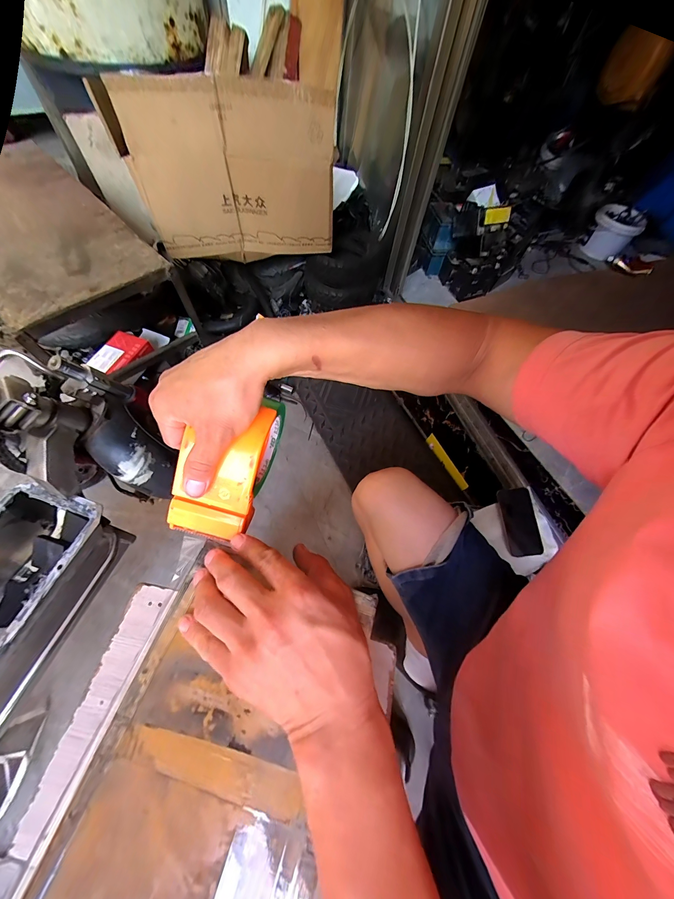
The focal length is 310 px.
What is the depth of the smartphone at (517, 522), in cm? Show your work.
Edge pixels: (511, 489), (527, 556)
True size across the line of sight ~ 17.2 cm
Size in pixels = sqrt((527 - 511)**2 + (556 - 489)**2) = 69 px
Distance = focal length * true size / size in pixels = 310 * 17.2 / 69 = 77.3 cm
